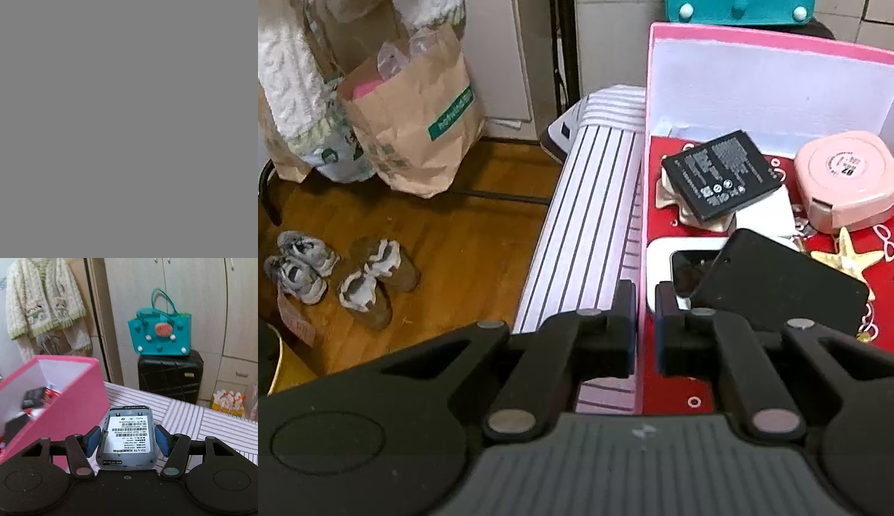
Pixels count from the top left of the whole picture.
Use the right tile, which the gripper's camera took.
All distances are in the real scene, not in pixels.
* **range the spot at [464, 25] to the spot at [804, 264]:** 114.0 cm
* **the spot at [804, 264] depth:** 22.4 cm
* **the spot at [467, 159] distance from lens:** 136.1 cm
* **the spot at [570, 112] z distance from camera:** 46.7 cm
